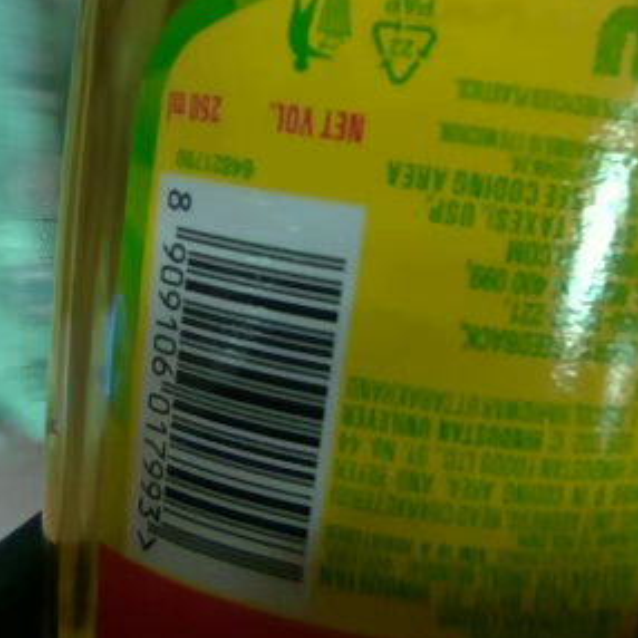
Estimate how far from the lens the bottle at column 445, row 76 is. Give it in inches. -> 2.0
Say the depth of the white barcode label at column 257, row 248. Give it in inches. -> 2.1
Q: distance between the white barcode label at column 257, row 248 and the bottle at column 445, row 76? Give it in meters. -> 0.018
